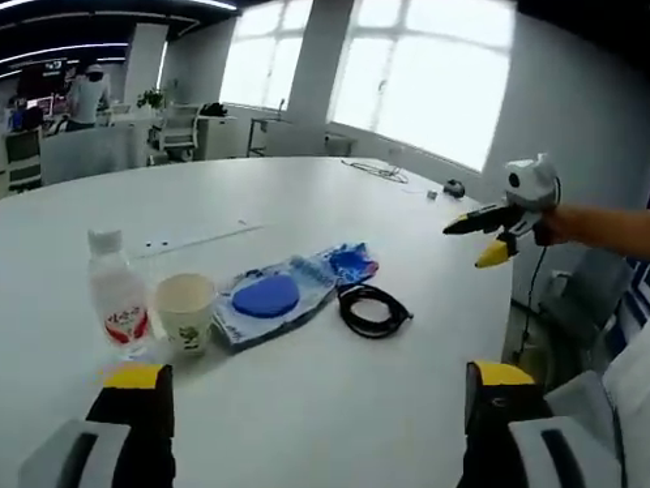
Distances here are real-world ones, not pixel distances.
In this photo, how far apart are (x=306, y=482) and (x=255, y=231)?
1.632ft

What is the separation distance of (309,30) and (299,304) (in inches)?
136.70

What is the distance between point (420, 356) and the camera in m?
0.36

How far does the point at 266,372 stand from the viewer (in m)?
0.29

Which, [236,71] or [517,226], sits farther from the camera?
[236,71]

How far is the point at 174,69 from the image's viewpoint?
179.86 inches

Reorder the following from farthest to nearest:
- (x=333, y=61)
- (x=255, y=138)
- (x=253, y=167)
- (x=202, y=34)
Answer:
(x=202, y=34)
(x=255, y=138)
(x=333, y=61)
(x=253, y=167)

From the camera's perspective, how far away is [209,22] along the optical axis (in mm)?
3681

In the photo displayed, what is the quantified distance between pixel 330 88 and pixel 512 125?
6.263 ft

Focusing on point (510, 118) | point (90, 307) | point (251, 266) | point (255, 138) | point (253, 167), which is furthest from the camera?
point (255, 138)

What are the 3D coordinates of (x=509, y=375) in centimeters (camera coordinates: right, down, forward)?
(7.4, 5.2, 8.2)

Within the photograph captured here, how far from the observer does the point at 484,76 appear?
1765 millimetres

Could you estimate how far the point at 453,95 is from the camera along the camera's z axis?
200.7cm

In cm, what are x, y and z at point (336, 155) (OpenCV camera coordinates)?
(11.3, -87.9, 264.5)

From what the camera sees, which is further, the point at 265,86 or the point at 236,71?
the point at 236,71

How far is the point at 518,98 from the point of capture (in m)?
1.61

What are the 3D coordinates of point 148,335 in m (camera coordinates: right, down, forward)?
(-0.179, 0.093, 0.225)

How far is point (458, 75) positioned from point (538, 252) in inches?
67.65

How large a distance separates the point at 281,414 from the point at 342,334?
6.16 inches

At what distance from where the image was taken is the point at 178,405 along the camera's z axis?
0.719 ft

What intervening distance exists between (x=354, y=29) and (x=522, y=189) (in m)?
3.07

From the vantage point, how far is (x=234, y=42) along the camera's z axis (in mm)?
3457

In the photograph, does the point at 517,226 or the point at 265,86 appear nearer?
the point at 517,226
